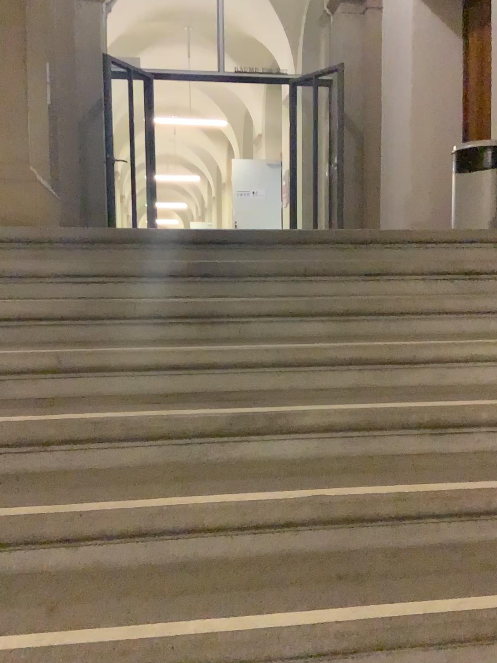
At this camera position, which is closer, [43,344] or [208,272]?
[43,344]

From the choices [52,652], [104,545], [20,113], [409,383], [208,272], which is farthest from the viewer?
[20,113]

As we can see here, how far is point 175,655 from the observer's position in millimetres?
1392

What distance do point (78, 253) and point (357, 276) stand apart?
3.95 ft

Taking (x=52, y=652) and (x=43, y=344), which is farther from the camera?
(x=43, y=344)

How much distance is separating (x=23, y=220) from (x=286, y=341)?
4.89 ft

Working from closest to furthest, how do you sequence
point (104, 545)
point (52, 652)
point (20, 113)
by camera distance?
point (52, 652)
point (104, 545)
point (20, 113)

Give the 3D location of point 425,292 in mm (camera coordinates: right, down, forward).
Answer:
(748, -165, 2900)

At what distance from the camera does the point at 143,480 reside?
72.3 inches

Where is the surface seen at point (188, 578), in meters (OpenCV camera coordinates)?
(-0.14, 0.57, 1.61)

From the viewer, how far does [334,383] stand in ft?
7.53

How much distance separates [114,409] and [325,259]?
1.28 meters

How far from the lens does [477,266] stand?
308 cm

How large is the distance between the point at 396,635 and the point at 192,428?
865 millimetres

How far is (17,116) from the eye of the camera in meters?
3.28

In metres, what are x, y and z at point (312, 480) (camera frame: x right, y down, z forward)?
(0.17, 0.40, 1.85)

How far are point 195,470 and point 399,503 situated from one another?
55cm

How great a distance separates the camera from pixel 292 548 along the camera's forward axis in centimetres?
172

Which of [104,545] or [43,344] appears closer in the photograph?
[104,545]

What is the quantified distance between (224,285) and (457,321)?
946mm

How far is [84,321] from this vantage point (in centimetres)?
256

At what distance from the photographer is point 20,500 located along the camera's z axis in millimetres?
1720

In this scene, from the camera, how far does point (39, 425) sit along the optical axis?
6.59 feet
